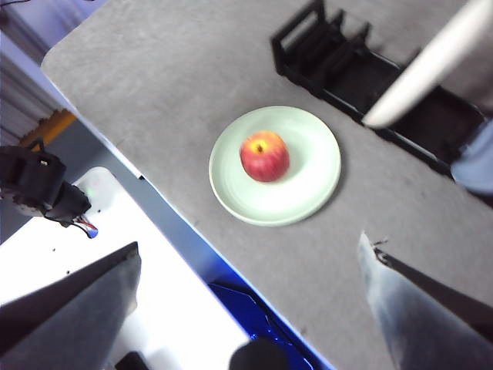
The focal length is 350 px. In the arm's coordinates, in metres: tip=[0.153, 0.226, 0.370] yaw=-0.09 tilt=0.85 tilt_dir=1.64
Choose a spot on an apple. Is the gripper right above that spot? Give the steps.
Apple: at (264, 154)
Spot straight below the gripper: (295, 326)
Error right in the image ~ -0.029 m
Error up in the image ~ 0.215 m
Image right, in the arm's axes = (cos(yaw), sin(yaw)) = (cos(-0.09), sin(-0.09)) = (0.996, -0.090)
Image up, in the arm's axes = (-sin(yaw), cos(yaw)) = (0.090, 0.996)
Move = error right * image right + error up * image up = -0.029 * (0.996, -0.090) + 0.215 * (0.090, 0.996) = (-0.010, 0.217) m
New position = tip + move = (0.153, 0.226) + (-0.010, 0.217) = (0.143, 0.443) m
Length of the move = sqrt((-0.010)**2 + 0.217**2) = 0.217 m
Lined up (within 0.02 m)? 0.217 >= 0.02, so no
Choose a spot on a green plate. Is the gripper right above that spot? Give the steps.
Green plate: at (285, 200)
Spot straight below the gripper: (295, 326)
Error right in the image ~ -0.007 m
Error up in the image ~ 0.174 m
Image right, in the arm's axes = (cos(yaw), sin(yaw)) = (cos(-0.09), sin(-0.09)) = (0.996, -0.090)
Image up, in the arm's axes = (-sin(yaw), cos(yaw)) = (0.090, 0.996)
Move = error right * image right + error up * image up = -0.007 * (0.996, -0.090) + 0.174 * (0.090, 0.996) = (0.009, 0.174) m
New position = tip + move = (0.153, 0.226) + (0.009, 0.174) = (0.162, 0.400) m
Length of the move = sqrt(0.009**2 + 0.174**2) = 0.174 m
Lined up (within 0.02 m)? 0.174 >= 0.02, so no
